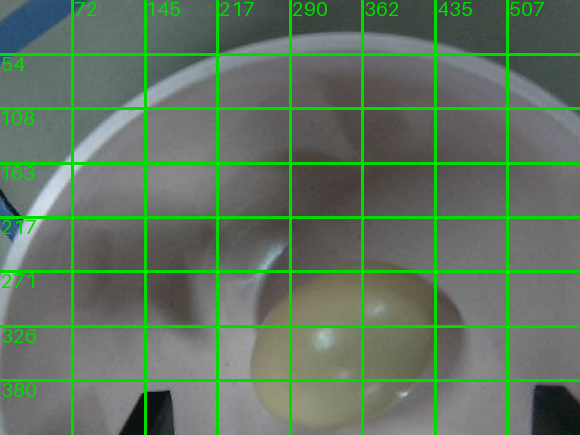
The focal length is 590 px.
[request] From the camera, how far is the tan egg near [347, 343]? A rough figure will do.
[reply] Roughly 16 centimeters from the viewpoint.
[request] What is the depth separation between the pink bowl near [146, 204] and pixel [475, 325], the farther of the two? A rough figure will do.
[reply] 3 centimeters behind.
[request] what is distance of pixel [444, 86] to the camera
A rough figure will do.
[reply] Around 12 centimeters.
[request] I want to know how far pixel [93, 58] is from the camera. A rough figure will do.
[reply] Pixel [93, 58] sits about 18 centimeters away.
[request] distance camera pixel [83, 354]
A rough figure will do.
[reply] 15 centimeters, roughly.
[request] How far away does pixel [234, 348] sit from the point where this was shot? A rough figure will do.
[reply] Maybe 19 centimeters.
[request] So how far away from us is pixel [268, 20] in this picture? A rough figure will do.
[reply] Around 18 centimeters.
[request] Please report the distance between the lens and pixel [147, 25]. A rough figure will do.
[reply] Pixel [147, 25] sits about 18 centimeters away.
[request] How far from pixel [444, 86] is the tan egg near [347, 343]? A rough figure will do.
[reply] It's about 7 centimeters.
